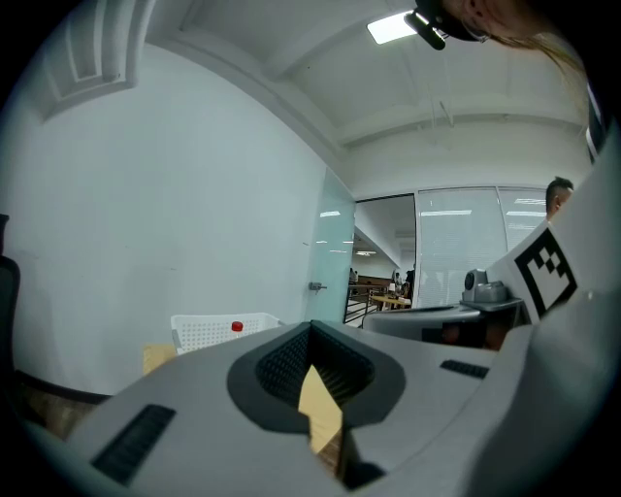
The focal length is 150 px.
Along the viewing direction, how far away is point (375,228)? 339.8 centimetres
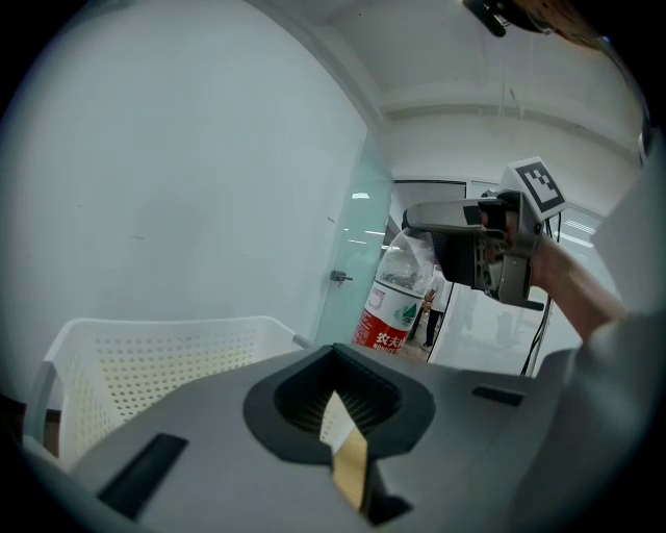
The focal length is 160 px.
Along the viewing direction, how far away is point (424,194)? 223.7 centimetres
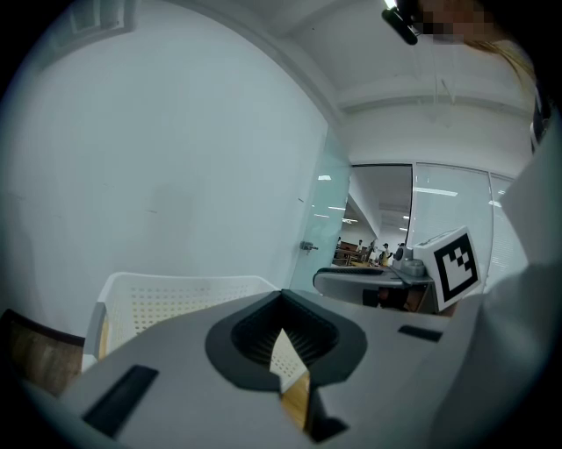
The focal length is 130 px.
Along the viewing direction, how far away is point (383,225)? 409.3 centimetres
